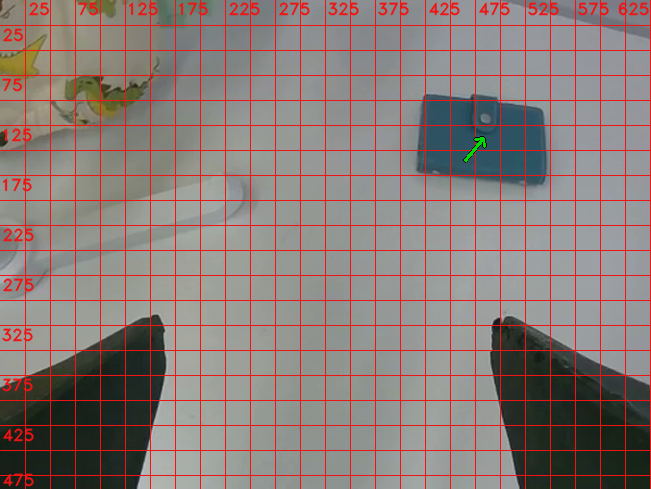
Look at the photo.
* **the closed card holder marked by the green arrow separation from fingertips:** 14.6 inches
